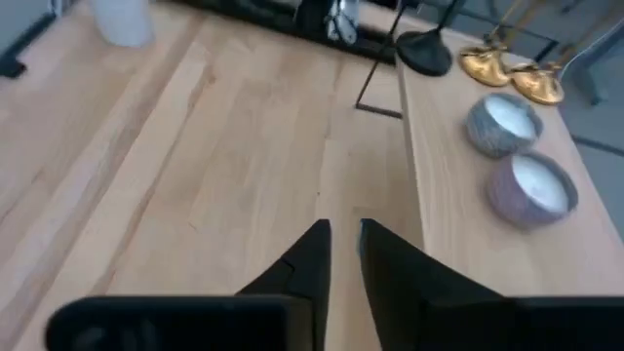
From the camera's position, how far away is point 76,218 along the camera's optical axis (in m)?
0.326

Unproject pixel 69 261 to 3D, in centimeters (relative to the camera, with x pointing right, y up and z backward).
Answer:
(-23.7, -8.1, -30.5)

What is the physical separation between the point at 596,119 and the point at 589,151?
1.324ft

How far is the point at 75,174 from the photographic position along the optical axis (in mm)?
349

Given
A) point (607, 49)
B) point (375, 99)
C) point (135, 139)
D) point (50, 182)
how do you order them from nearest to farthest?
point (50, 182)
point (135, 139)
point (375, 99)
point (607, 49)

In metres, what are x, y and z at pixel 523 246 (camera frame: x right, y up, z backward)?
(0.167, -0.054, -0.251)

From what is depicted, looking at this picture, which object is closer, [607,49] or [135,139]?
[135,139]

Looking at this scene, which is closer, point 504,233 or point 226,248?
point 504,233

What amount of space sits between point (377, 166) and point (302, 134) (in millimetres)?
116

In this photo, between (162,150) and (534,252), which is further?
(162,150)

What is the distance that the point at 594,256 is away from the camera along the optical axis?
0.260 meters

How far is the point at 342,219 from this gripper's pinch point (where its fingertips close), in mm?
290

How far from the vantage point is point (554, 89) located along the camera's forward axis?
365mm

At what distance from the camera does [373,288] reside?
8.8 cm

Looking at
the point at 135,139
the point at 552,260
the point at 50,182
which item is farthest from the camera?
the point at 135,139

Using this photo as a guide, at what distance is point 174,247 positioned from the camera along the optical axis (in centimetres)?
33.4

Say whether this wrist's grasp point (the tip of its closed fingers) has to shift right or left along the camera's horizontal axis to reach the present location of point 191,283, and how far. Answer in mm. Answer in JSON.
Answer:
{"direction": "left", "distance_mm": 134}

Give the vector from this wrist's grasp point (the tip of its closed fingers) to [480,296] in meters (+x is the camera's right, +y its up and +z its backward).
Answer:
(0.020, -0.003, 0.052)

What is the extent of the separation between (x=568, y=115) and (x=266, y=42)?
8.301 feet

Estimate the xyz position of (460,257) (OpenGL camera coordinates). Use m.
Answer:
(0.109, -0.059, -0.232)

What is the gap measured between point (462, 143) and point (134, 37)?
1.515ft

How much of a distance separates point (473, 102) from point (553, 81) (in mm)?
123

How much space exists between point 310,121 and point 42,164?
0.326 meters

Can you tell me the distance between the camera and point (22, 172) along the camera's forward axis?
33.7 centimetres

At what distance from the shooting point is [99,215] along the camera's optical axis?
0.333 metres

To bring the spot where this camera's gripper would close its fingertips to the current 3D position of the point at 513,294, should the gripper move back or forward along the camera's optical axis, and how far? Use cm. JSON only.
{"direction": "forward", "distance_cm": 11.7}

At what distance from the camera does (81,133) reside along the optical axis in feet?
1.232
